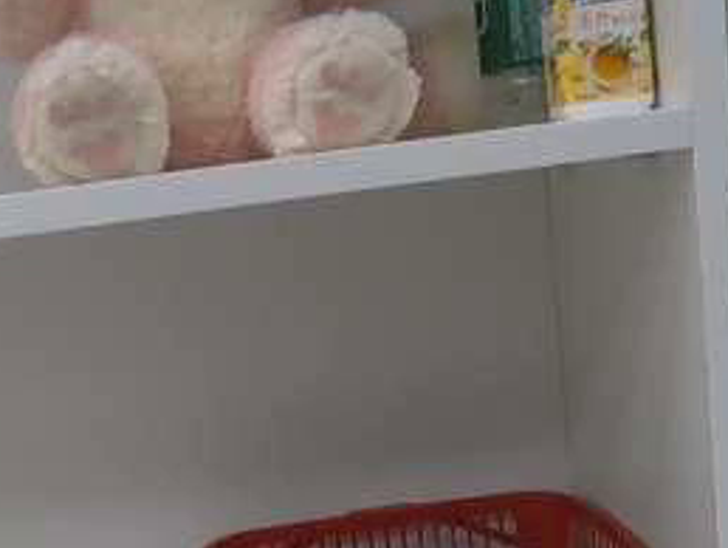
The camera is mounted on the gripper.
So how far is the surface at x=303, y=201 from the surface at x=43, y=66? (in cm) Answer in JSON.
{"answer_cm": 25.9}
How far into the scene is the surface at x=424, y=114, counting from the camera? (in cm) Answer in JSON.
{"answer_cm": 68.2}
Depth estimate for the surface at x=371, y=521, please. (in cm) Answer in JSON.
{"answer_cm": 72.8}
